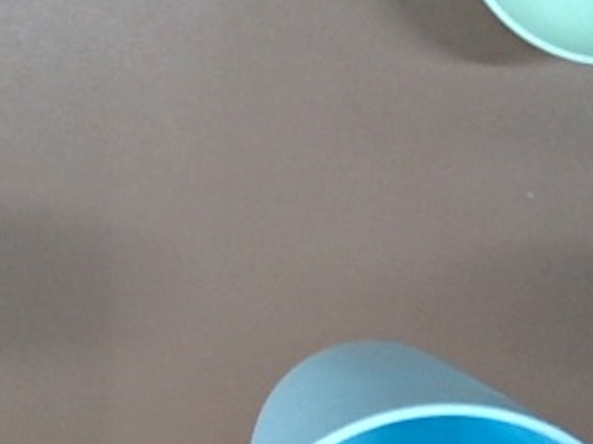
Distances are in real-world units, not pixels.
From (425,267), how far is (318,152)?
76mm

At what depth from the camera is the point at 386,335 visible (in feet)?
1.37

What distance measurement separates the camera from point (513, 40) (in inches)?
15.23

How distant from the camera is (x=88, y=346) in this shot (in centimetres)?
42.0

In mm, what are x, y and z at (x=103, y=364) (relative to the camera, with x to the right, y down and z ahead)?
(-97, 72, 422)

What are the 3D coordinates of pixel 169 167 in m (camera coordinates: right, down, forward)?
(-0.060, -0.025, 0.401)

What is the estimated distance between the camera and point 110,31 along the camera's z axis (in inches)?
15.27

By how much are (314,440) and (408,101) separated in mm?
279

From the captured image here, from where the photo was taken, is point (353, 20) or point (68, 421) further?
point (68, 421)

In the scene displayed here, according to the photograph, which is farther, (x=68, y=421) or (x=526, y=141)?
(x=68, y=421)

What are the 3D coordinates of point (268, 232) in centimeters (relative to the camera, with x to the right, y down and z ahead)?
(-1.4, 0.6, 40.7)

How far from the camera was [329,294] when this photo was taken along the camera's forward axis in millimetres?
413

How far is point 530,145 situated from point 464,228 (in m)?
0.05

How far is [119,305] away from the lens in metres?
0.42

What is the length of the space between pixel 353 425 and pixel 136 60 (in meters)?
0.29

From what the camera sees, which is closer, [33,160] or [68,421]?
[33,160]

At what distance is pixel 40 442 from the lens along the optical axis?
432 millimetres

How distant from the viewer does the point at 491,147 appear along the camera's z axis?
0.40m

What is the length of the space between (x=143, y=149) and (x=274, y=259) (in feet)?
0.27

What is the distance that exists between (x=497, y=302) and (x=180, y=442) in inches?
6.91

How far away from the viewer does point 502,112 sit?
1.291 feet
